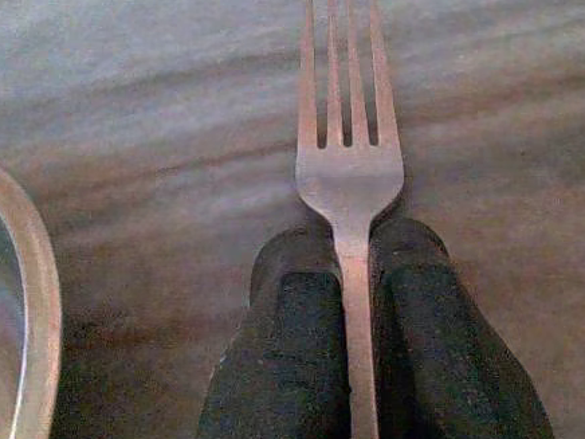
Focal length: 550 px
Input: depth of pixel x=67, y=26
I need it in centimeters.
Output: 18.5 centimeters
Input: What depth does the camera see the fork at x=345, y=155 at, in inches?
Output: 4.8 inches
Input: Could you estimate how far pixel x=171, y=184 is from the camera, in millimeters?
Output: 126 millimeters
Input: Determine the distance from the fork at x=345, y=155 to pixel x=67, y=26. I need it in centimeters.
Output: 12.1 centimeters
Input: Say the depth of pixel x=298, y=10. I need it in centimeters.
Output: 15.6 centimeters
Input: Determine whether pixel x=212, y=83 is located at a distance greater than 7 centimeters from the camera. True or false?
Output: true
